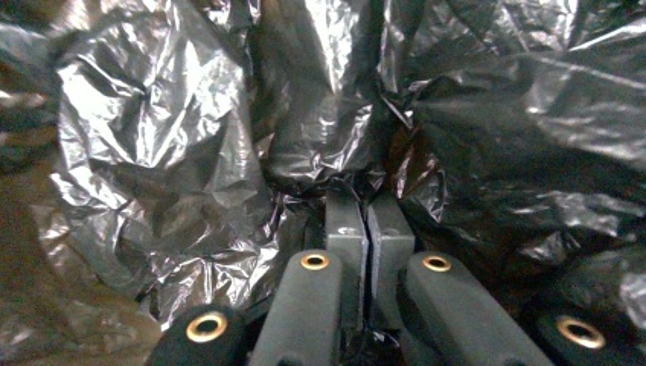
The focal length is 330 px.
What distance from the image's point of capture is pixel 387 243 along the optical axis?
0.078m

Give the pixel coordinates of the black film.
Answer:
(189, 153)
